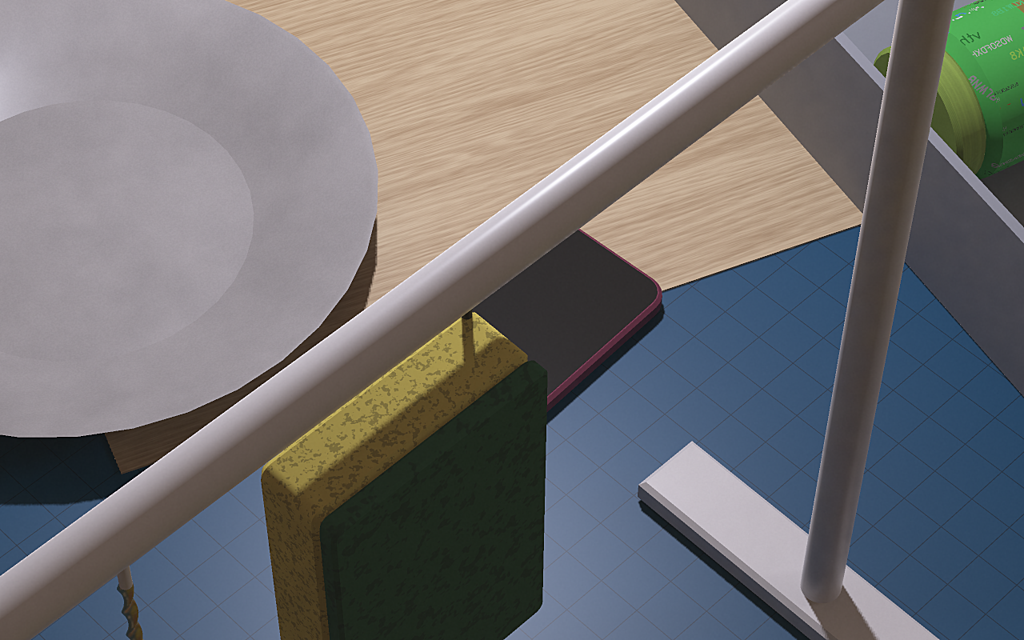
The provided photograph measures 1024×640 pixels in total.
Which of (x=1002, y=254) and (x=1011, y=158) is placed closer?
(x=1002, y=254)

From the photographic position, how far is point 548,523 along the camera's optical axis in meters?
1.027

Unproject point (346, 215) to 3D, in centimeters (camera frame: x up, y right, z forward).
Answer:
(4.3, -6.8, 109.5)

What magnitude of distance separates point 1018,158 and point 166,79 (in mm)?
365

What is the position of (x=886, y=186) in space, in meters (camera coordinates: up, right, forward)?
(0.040, 0.114, 0.810)

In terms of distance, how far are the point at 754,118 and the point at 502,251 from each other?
523mm

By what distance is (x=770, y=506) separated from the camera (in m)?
1.018

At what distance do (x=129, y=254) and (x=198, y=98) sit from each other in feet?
0.287

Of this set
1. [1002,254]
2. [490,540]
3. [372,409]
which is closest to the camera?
[372,409]

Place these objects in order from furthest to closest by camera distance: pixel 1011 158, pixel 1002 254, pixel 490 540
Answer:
pixel 1011 158
pixel 1002 254
pixel 490 540

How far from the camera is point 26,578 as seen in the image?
591 millimetres

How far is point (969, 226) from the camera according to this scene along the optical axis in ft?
3.441

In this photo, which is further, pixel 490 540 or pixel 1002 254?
pixel 1002 254

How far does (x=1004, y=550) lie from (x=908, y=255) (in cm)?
14.4

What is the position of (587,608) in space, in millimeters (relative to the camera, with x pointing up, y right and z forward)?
(-108, 28, 1003)

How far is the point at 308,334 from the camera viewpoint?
41.36 inches

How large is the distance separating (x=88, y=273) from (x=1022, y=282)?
0.376 m

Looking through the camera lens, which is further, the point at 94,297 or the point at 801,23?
the point at 94,297

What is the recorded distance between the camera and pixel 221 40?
1159mm

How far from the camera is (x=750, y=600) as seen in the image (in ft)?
3.301

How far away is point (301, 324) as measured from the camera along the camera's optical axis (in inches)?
41.59

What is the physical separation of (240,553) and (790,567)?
0.209 metres

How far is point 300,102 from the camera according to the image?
3.732 ft
